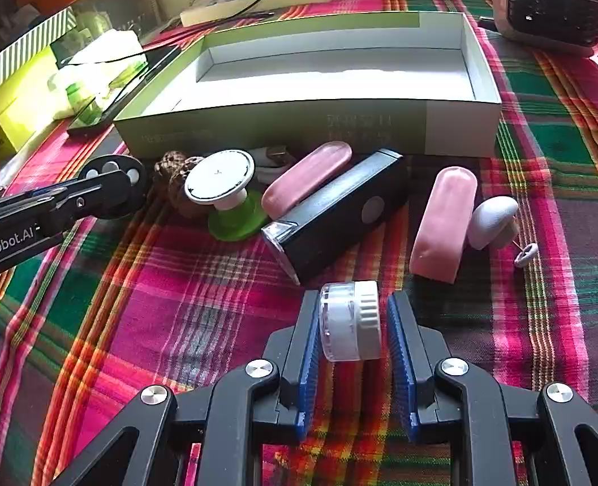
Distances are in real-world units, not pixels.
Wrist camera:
* **Euclidean point (x=330, y=413)–point (x=455, y=387):** 5.9 cm
* **lens-to-point (x=330, y=413) distance:** 11.1 cm
* **viewer distance to point (x=156, y=106):** 24.7 cm
* **point (x=283, y=457) camera range:** 10.5 cm
* **depth of point (x=497, y=369):** 10.4 cm
* **estimated depth of point (x=455, y=387):** 6.4 cm
* **dist point (x=278, y=241) to point (x=283, y=457):** 7.8 cm
* **camera depth of point (x=278, y=241):** 12.7 cm
